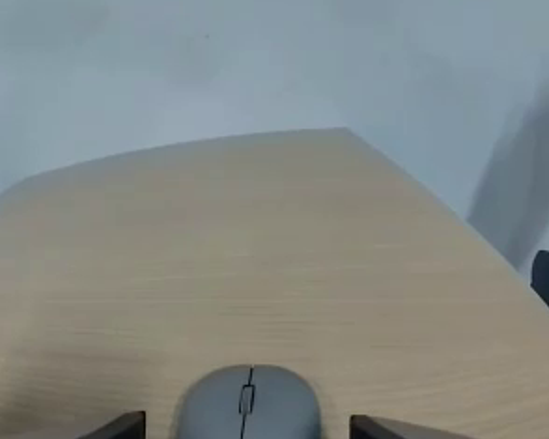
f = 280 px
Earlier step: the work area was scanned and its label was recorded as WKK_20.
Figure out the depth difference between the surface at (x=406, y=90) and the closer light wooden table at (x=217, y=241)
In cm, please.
42.3 centimeters
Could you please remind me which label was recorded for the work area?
It was WKK_20.
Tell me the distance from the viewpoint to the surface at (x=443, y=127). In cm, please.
72.3 centimeters
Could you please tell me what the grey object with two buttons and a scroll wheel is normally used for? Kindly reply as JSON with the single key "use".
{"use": "moving a pointer and clicking on a computer"}
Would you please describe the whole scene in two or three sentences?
A light wood-grain surface fills most of the view, with a grey computer mouse at the bottom between two dark gripper tips. Beyond the surface is a plain, pale bluish-grey area with a soft shadow on the right. Part of a dark object also shows at the right edge.
